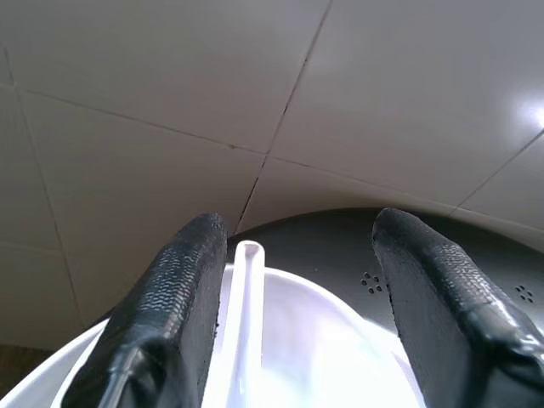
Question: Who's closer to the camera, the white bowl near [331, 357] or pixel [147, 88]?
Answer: The white bowl near [331, 357]

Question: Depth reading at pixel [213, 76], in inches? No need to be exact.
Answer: 10 inches

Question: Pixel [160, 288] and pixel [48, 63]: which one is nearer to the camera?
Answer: Pixel [160, 288]

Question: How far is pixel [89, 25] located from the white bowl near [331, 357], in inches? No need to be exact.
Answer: 10 inches

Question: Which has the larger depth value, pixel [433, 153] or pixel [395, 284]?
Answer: Pixel [433, 153]

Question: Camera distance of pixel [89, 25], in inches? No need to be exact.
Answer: 9 inches

